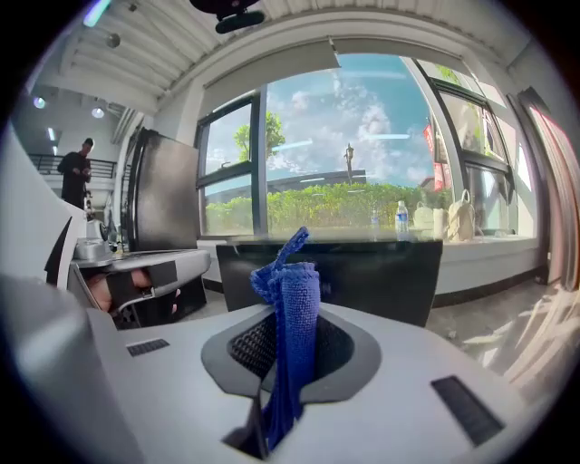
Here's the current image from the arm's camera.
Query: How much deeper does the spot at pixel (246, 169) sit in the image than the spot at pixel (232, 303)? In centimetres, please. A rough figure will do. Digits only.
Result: 89
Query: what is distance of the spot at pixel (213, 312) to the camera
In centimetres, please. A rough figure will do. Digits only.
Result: 73
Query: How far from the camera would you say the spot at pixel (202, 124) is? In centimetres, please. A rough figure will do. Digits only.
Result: 129
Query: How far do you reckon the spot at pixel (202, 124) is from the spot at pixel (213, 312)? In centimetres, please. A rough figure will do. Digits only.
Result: 209
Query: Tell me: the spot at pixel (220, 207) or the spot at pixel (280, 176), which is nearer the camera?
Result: spot at pixel (280, 176)
